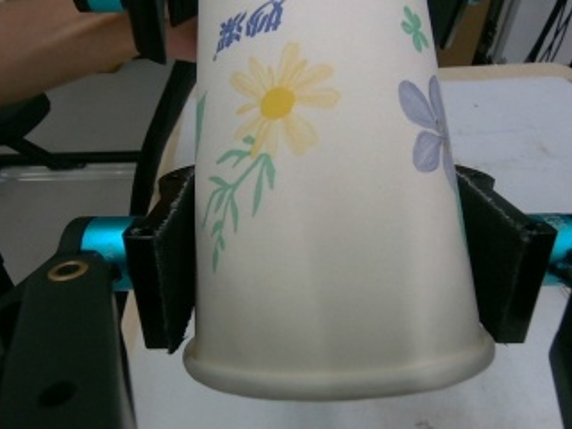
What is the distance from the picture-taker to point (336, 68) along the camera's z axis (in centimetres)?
6.9

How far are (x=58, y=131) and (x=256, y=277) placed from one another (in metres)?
1.690

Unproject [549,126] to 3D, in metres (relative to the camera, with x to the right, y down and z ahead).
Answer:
(0.289, -0.097, 0.419)

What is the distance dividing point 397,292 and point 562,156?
0.406 metres

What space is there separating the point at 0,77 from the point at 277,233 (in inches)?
12.60

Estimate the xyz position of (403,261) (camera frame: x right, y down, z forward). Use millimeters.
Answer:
(20, 8, 66)

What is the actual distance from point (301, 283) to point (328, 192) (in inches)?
0.63

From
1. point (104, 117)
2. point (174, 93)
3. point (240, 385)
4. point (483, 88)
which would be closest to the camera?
point (240, 385)

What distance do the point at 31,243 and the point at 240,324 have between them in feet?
3.180

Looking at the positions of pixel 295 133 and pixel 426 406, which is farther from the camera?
pixel 426 406

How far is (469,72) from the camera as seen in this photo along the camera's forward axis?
0.531 meters

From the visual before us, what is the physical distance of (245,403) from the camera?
0.702ft

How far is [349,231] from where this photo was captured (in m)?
0.065

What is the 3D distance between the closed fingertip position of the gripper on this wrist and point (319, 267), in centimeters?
4.8

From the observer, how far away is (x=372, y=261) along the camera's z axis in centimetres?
6.5

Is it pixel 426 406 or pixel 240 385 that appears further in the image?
pixel 426 406

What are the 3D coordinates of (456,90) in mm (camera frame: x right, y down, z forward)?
(217, -158, 489)

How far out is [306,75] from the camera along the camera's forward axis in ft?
0.227

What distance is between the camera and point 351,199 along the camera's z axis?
0.216ft

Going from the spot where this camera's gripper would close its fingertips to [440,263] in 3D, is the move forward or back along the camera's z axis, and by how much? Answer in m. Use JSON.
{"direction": "back", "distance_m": 0.044}

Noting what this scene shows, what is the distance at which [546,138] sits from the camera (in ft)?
1.309

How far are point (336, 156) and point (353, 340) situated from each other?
3.1 centimetres

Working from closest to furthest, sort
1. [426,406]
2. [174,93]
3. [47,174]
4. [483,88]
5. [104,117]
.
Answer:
1. [426,406]
2. [174,93]
3. [483,88]
4. [47,174]
5. [104,117]

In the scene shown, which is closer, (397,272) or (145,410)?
(397,272)

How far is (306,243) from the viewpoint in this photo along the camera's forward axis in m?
0.065

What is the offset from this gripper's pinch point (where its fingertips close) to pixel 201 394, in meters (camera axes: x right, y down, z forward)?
(-0.058, 0.093, 0.107)

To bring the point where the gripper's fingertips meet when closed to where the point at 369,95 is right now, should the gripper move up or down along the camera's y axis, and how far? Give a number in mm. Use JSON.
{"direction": "up", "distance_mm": 30}
